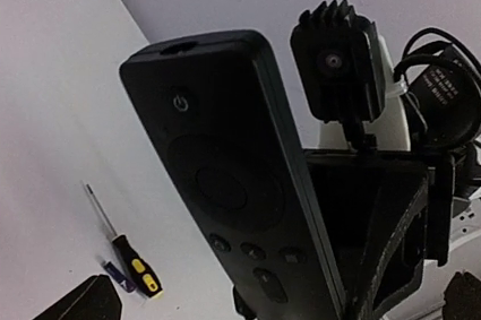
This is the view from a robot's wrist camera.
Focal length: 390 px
1. In pixel coordinates where y counts downward from the top row, which of the black remote seen at (x=206, y=94) or the screwdriver seen at (x=140, y=273) has the larger y value?
the screwdriver
2. Once the photo is flipped top to bottom, which side of the frame holds the screwdriver seen at (x=140, y=273), right or left?
left
3. Trimming the image from the top edge downward, which of the black remote seen at (x=206, y=94) or the screwdriver seen at (x=140, y=273) stays visible longer?
the screwdriver
